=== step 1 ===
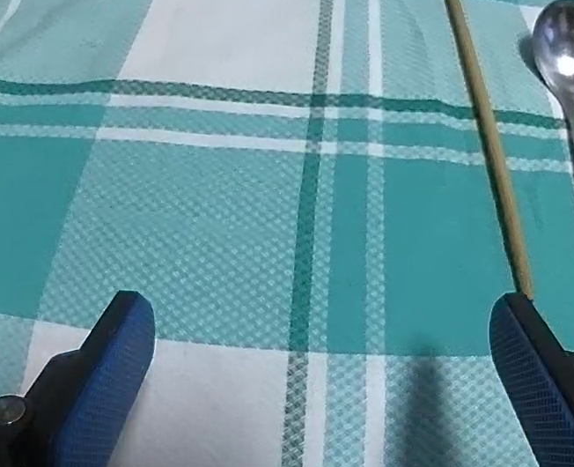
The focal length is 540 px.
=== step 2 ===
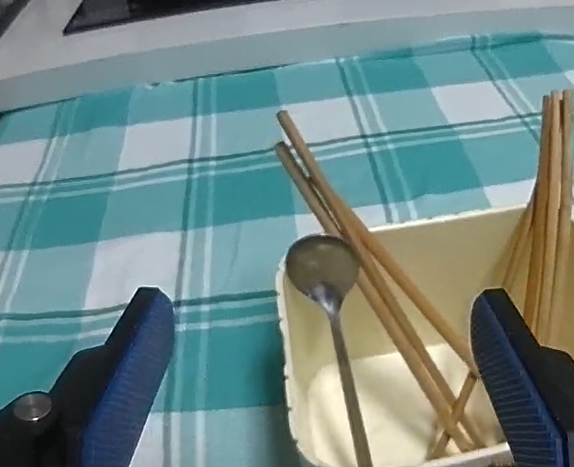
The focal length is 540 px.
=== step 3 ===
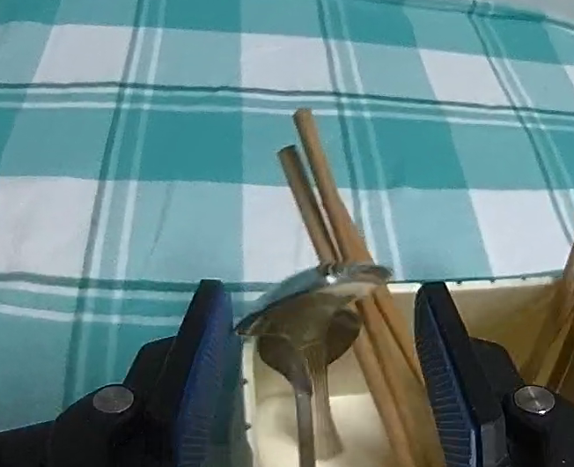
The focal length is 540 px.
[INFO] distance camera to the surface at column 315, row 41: 19 in
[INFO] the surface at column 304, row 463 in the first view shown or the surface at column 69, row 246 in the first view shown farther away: the surface at column 69, row 246 in the first view shown
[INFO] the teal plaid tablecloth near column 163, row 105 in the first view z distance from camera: 8 in
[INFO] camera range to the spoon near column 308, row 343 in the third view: 7 in
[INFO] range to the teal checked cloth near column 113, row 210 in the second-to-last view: 19 in
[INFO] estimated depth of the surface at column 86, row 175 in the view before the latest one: 21 in
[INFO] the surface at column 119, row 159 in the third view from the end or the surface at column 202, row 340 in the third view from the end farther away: the surface at column 119, row 159 in the third view from the end
